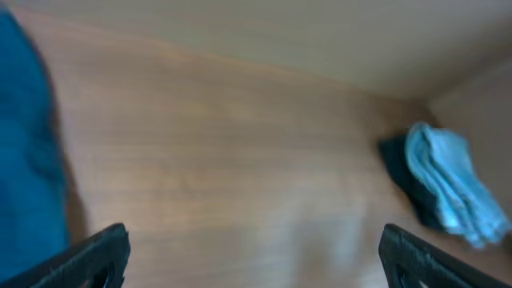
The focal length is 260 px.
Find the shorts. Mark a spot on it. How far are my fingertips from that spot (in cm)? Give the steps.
Where the fingertips would meet: pixel (254, 236), depth ≈ 9.5 cm
Shorts: pixel (450, 186), depth ≈ 58.3 cm
Forward = object depth - fingertip depth = 58.3 - 9.5 = 48.8 cm
Right of the fingertips ≈ 44.0 cm
Down from the fingertips ≈ 6.0 cm
Total distance = √(forward² + right² + down²) = √(48.8² + 44.0² + 6.0²) = 66.0 cm
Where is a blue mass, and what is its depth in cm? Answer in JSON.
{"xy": [28, 161], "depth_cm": 27.8}
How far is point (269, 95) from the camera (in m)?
0.593
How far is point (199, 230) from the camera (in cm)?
37.5
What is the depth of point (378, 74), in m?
0.758
